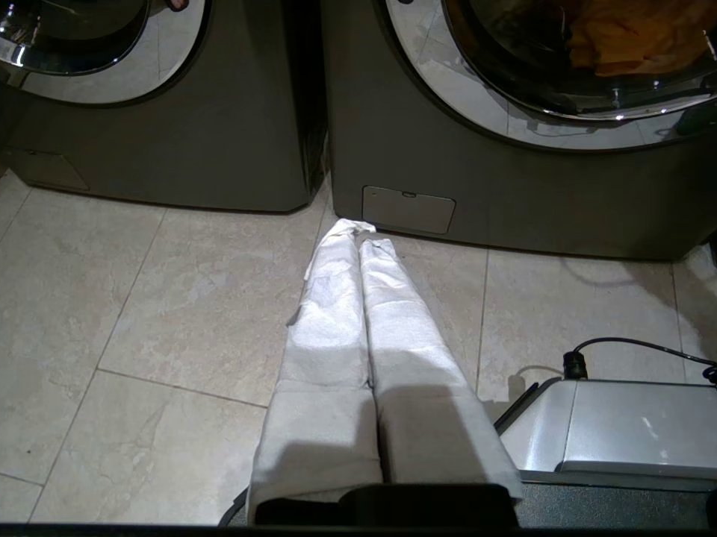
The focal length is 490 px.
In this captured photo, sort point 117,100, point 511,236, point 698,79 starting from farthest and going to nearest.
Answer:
point 511,236
point 117,100
point 698,79

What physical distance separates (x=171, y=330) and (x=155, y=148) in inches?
15.14

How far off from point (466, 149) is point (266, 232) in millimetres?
515

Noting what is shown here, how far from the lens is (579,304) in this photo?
40.30 inches

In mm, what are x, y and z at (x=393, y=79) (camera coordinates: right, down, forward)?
(48, -273, 719)

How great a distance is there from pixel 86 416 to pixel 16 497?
0.627 ft

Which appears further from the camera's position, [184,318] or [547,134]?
[184,318]

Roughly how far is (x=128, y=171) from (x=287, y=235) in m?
0.39

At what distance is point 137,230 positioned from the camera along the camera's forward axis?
3.843 feet

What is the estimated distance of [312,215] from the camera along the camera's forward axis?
45.12 inches

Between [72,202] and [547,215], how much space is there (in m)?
1.15

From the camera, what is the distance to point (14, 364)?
102.1 cm

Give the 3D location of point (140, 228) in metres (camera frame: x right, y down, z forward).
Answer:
(-0.545, -0.100, 1.174)

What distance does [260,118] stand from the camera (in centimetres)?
85.8

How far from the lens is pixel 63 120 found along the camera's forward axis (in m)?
0.95

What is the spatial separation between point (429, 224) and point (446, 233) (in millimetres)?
44

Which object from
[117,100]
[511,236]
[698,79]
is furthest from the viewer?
[511,236]

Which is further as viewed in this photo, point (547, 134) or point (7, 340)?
point (7, 340)

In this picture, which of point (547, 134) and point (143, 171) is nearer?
point (547, 134)

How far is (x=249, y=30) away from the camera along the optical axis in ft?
2.30

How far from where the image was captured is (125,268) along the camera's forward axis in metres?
1.12

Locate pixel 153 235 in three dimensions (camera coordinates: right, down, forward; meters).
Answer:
(-0.504, -0.082, 1.159)

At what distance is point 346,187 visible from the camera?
3.209 feet
